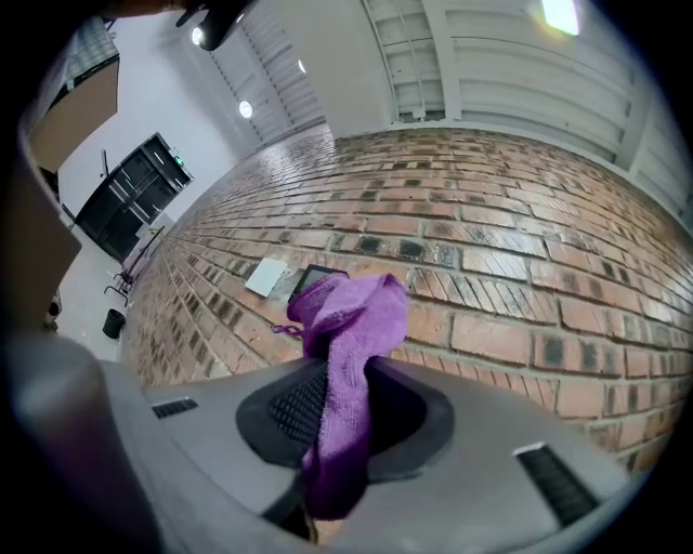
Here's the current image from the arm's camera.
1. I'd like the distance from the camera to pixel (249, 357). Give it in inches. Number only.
10.1
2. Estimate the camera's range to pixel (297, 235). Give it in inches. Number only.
16.4
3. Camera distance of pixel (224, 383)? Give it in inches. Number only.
2.1
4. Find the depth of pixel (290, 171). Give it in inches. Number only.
32.4
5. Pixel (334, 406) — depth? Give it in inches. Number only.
3.2
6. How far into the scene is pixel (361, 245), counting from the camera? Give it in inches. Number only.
12.6
